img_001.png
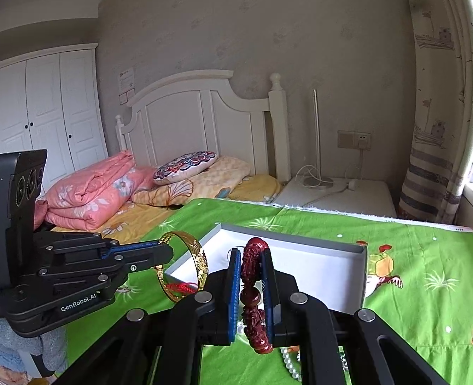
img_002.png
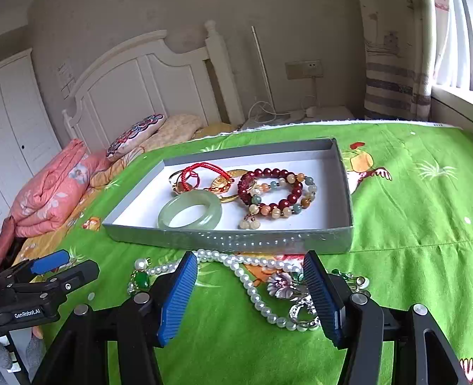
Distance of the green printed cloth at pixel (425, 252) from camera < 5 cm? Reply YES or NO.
NO
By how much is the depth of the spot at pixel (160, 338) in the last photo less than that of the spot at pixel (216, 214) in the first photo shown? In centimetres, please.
48.8 cm
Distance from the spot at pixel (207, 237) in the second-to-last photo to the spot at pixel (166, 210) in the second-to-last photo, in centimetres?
about 69.8 cm
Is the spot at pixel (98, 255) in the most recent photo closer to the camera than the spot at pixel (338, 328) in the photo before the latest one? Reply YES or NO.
NO
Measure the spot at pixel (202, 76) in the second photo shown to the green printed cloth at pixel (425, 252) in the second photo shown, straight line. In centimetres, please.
about 113.6 cm
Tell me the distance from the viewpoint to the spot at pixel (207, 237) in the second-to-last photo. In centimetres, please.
about 41.2 cm
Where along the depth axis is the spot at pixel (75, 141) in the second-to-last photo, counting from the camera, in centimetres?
about 173.6 cm
